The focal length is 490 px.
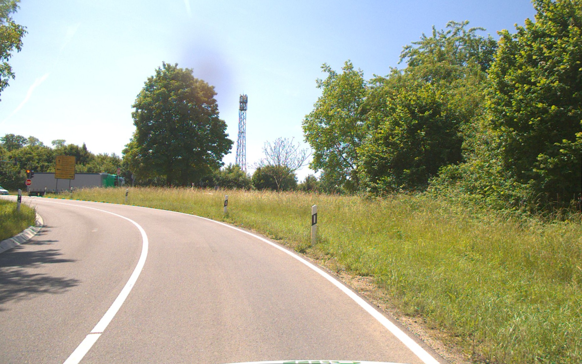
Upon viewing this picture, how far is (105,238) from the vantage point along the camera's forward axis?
13.3 m

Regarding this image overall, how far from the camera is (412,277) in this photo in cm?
712

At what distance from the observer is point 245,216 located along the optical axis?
71.5ft

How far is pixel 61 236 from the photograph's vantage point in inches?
532

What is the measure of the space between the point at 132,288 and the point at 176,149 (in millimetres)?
46900

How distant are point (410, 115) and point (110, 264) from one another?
15.2 metres

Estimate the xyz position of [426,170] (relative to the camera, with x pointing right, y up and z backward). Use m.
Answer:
(5.79, 0.37, -21.61)

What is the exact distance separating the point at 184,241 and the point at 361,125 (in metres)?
17.5

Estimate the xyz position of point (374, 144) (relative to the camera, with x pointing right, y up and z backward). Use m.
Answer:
(3.60, 1.50, -22.41)

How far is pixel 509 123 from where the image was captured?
1271cm

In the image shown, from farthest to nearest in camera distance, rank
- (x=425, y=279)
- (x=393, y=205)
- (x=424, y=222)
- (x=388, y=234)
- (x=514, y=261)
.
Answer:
(x=393, y=205) > (x=388, y=234) > (x=424, y=222) > (x=514, y=261) > (x=425, y=279)

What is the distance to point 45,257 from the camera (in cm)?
993

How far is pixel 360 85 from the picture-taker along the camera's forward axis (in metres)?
29.5

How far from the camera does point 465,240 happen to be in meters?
10.4

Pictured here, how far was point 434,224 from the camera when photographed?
1305 centimetres

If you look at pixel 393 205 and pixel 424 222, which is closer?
pixel 424 222

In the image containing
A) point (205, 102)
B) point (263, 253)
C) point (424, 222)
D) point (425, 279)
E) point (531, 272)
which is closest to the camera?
point (425, 279)

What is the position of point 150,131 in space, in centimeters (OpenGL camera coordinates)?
(-1582, 489, -5328)

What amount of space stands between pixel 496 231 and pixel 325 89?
23.1 metres

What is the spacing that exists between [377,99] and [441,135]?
7.14m

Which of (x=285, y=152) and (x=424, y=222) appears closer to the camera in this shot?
(x=424, y=222)

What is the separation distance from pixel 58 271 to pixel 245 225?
9.72 meters
